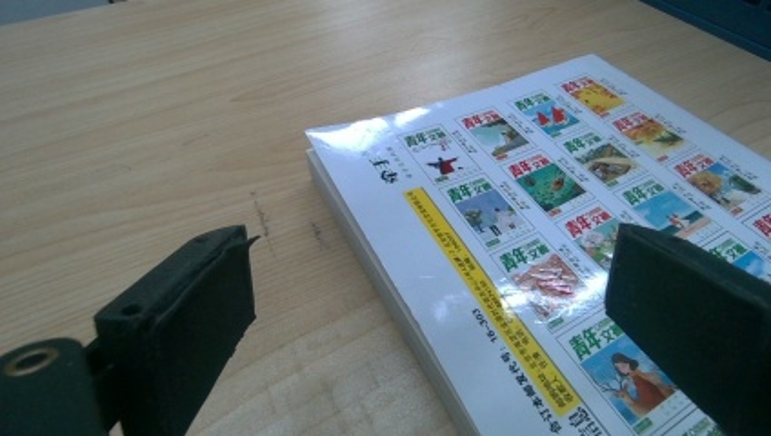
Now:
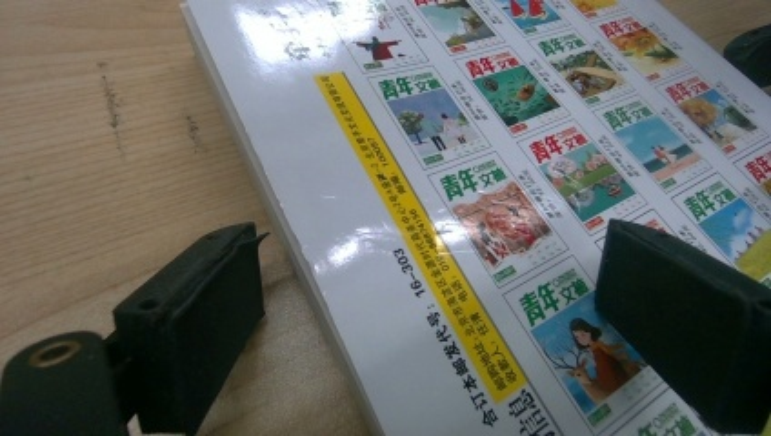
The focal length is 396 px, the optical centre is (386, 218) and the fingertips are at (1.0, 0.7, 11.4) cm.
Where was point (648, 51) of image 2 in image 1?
[656, 138]
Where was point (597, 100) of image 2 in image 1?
[616, 183]
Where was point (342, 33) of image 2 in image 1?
[417, 158]
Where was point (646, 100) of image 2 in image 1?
[658, 178]
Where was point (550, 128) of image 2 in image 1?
[579, 209]
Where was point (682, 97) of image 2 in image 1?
[690, 172]
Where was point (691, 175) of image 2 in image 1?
[704, 235]
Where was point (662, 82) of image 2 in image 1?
[671, 162]
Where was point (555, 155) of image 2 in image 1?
[586, 230]
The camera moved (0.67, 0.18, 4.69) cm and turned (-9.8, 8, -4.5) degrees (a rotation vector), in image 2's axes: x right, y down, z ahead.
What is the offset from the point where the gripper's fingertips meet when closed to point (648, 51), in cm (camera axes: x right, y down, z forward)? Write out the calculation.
Match in image 1: (656, 138)
Lens distortion: small
Without the rotation = (656, 138) rotated by (9.8, -8, 4.5) degrees = (599, 93)
Shift in x = 599 - 648 = -49 px
Pixels from centre = 599 - 386 = 213 px
Depth = (focal length × move right - pixels from centre × move ahead) / shift = (396 × 0.67 - 213 × 4.69) / (-49) = (265.32 - 998.97) / (-49) = -733.65 / (-49) = 15.0 cm
Right of the camera = (x - centre x) × depth / focal length = (648 - 386) × 15.0 / 396 = 9.9 cm
Down from the camera = (y - centre y) × depth / focal length = (51 - 218) × 15.0 / 396 = -6.3 cm
From the fingertips = (right, down, depth) - fingertips = (9.9, -6.3, 15.0) - (1.0, 0.7, 11.4) = (8.9, -7.0, 3.6) cm
Between the fingers? no
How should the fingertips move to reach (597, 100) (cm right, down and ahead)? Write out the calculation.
Match in image 1: (616, 183)
Lens distortion: small
Without the rotation = (616, 183) rotated by (9.8, -8, 4.5) degrees = (556, 133)
Shift in x = 556 - 597 = -41 px
Pixels from centre = 556 - 386 = 170 px
Depth = (focal length × move right - pixels from centre × move ahead) / shift = (396 × 0.67 - 170 × 4.69) / (-41) = (265.32 - 797.3) / (-41) = -531.98 / (-41) = 13.0 cm
Right of the camera = (x - centre x) × depth / focal length = (597 - 386) × 13.0 / 396 = 6.9 cm
Down from the camera = (y - centre y) × depth / focal length = (100 - 218) × 13.0 / 396 = -3.9 cm
From the fingertips = (right, down, depth) - fingertips = (6.9, -3.9, 13.0) - (1.0, 0.7, 11.4) = (5.9, -4.6, 1.6) cm
Between the fingers? no
